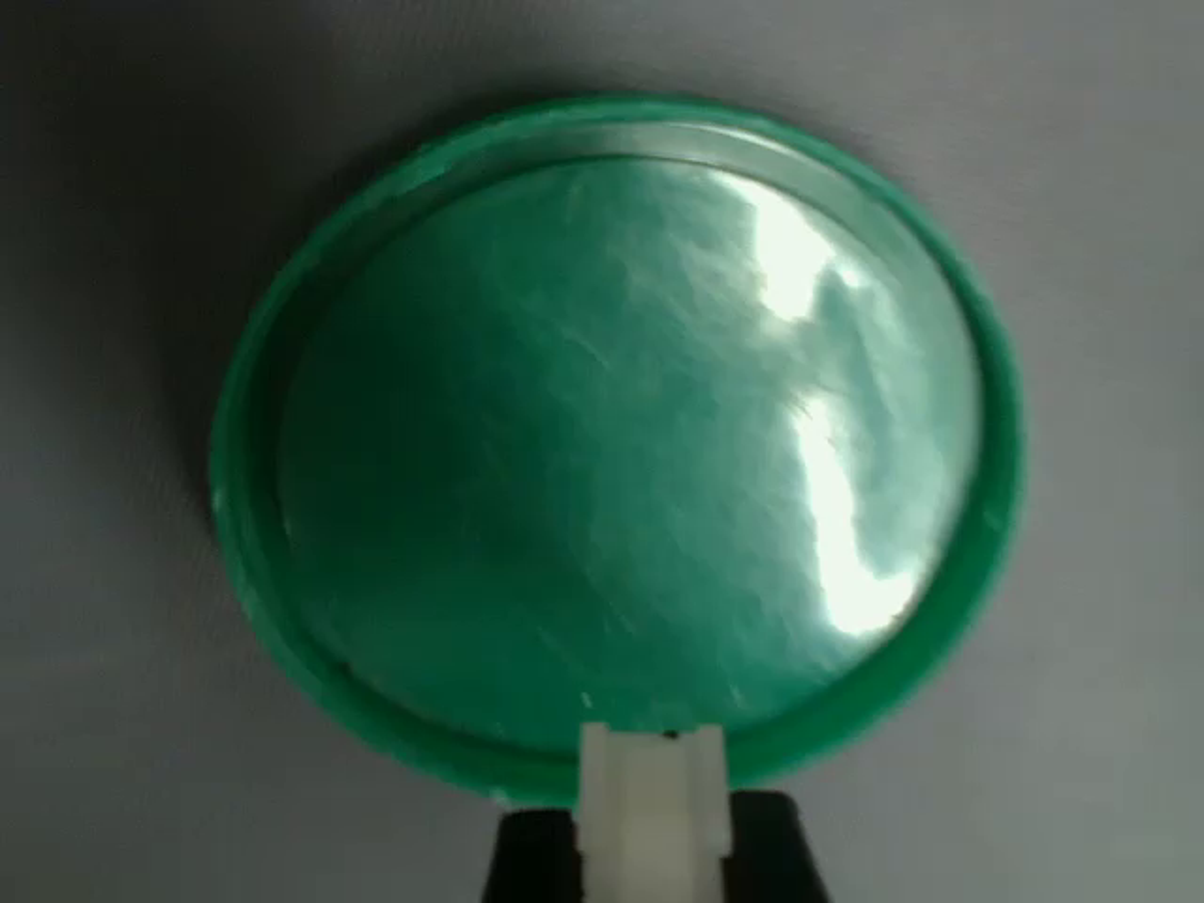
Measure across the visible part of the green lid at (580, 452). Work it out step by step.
Real size ≈ 9.0 cm
Edges: (213, 493), (1017, 405)
Size in the image = √((1017 − 213)² + (493 − 405)²) = 809 px
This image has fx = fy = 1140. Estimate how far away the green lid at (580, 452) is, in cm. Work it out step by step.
Distance = focal length × real size ÷ size in the image = 1140 × 9.0 ÷ 809 = 12.7 cm
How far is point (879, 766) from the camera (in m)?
0.16
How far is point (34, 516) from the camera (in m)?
0.13
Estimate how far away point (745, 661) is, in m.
0.14
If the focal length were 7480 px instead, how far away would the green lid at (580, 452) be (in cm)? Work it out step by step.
Distance = focal length × real size ÷ size in the image = 7480 × 9.0 ÷ 809 = 83.2 cm
